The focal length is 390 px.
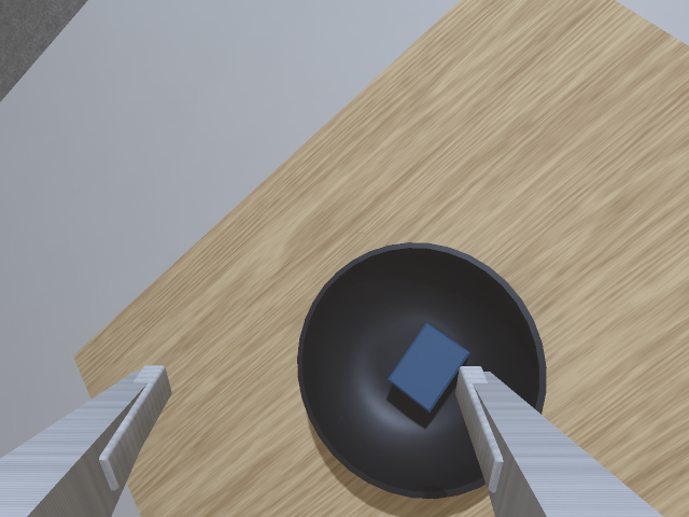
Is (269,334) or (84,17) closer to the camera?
(269,334)

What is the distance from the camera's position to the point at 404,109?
270 millimetres

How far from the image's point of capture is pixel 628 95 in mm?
228

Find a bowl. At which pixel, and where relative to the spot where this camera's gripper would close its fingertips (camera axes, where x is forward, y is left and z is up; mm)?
(375,340), offset (133, -28, -17)

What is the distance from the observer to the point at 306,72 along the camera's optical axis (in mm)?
302

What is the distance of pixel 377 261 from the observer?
224 millimetres

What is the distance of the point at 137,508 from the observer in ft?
0.896

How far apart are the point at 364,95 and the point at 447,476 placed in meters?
0.246

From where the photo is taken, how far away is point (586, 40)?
241mm

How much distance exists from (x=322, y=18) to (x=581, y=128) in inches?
8.23

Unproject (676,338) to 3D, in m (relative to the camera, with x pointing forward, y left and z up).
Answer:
(0.198, -0.170, -0.041)

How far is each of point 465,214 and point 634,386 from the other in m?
0.126

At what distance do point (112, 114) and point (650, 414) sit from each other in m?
0.456

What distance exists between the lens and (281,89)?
0.306 m

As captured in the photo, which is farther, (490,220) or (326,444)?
(490,220)

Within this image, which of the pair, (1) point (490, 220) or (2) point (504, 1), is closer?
(1) point (490, 220)

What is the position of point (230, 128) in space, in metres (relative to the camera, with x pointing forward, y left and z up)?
(0.314, 0.092, 0.105)

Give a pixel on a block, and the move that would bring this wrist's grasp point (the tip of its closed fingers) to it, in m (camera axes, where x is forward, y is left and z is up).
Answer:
[429, 366], offset (0.097, -0.054, -0.023)

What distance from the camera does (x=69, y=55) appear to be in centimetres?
39.5
